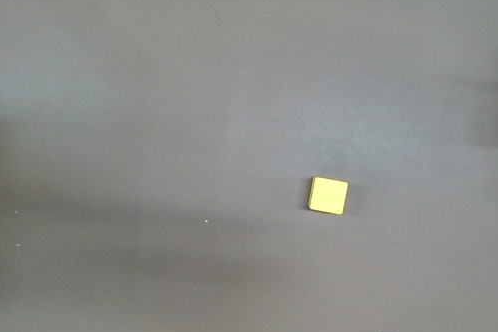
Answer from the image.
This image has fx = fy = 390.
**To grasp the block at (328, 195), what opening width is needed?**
5.4 cm

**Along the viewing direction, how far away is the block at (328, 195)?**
58.7 cm

